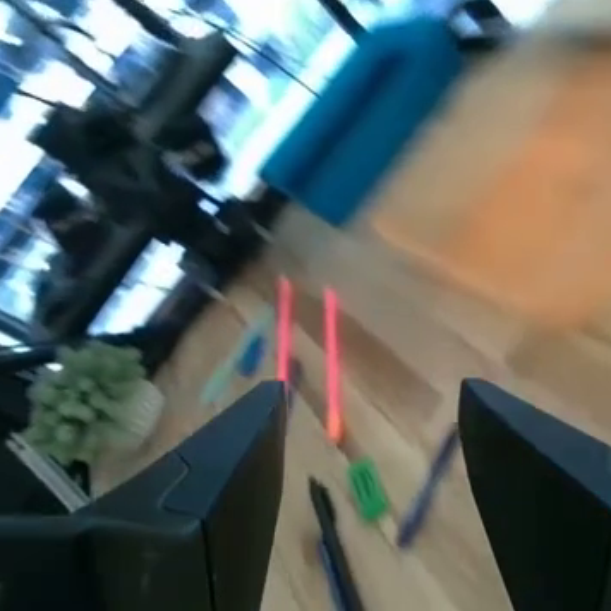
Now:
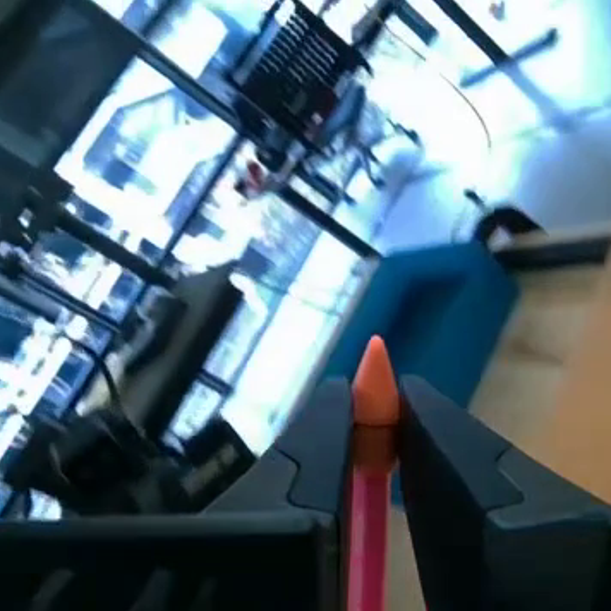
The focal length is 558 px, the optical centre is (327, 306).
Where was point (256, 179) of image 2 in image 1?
out of view
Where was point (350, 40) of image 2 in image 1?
out of view
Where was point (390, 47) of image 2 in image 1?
out of view
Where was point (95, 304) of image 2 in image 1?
[85, 71]
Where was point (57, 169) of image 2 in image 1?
out of view
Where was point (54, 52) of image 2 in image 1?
out of view
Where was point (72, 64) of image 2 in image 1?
out of view
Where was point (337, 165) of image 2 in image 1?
out of view
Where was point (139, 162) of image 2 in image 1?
out of view
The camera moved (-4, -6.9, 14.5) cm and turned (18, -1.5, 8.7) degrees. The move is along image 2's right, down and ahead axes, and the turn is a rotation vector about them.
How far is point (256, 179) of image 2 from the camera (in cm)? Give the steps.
Same point in image 1: out of view, so can't triangulate
Depth ≈ 304.6 cm
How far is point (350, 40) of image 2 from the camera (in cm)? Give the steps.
Same point in image 1: out of view, so can't triangulate
Depth ≈ 298.7 cm
